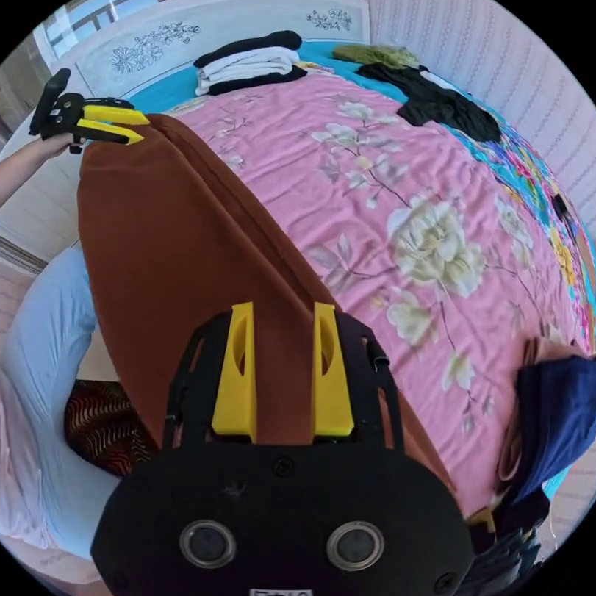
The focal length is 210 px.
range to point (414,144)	30.7 centimeters
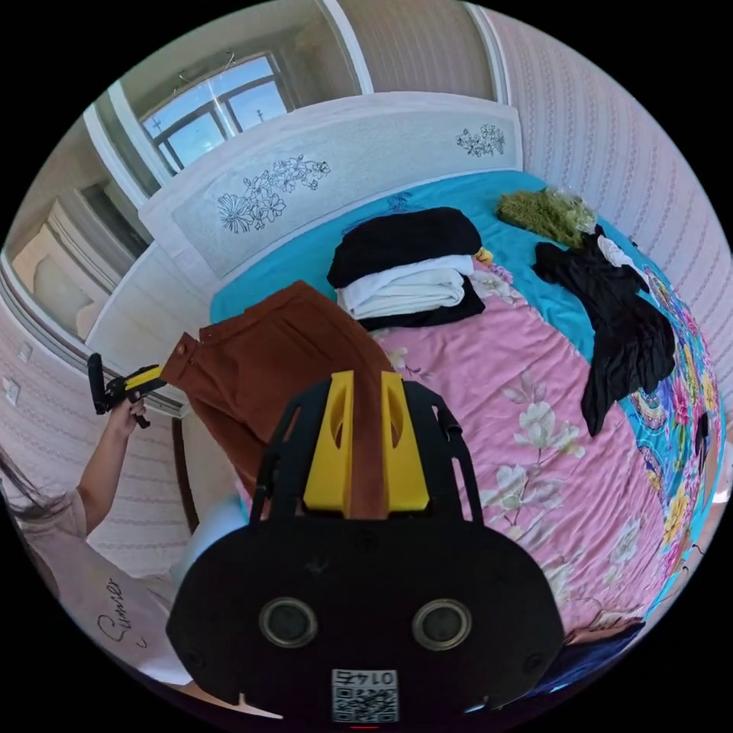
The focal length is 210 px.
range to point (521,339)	38.0 centimeters
